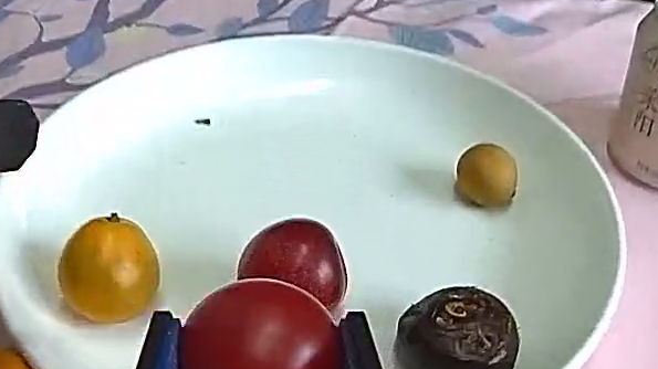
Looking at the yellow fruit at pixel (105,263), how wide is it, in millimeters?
37 millimeters or so.
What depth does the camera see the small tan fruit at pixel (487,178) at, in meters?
Estimated at 0.288 meters.
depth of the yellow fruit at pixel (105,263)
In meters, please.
Depth: 0.232 meters.
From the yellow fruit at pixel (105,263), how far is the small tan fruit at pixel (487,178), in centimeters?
Just about 16.6 centimeters.
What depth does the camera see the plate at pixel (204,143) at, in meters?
Roughly 0.346 meters.
